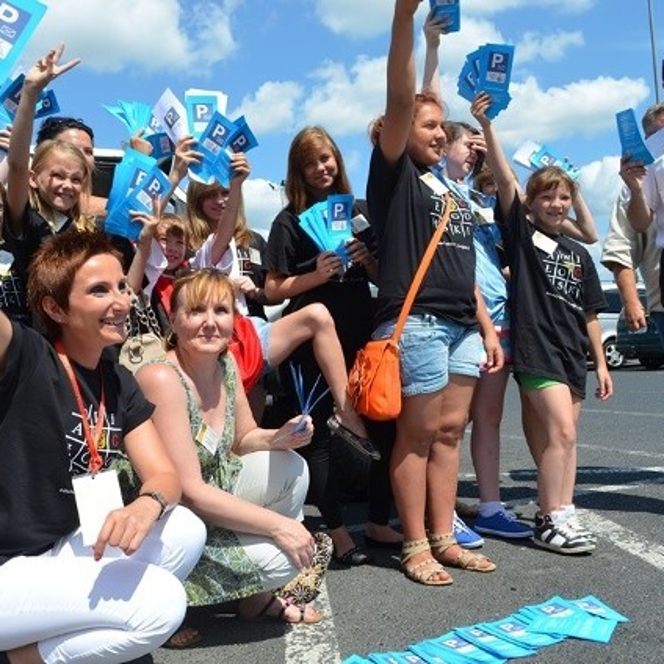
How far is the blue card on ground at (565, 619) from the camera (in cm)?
310.4
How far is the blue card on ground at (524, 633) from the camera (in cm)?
302.3
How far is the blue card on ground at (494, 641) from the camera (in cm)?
293.8
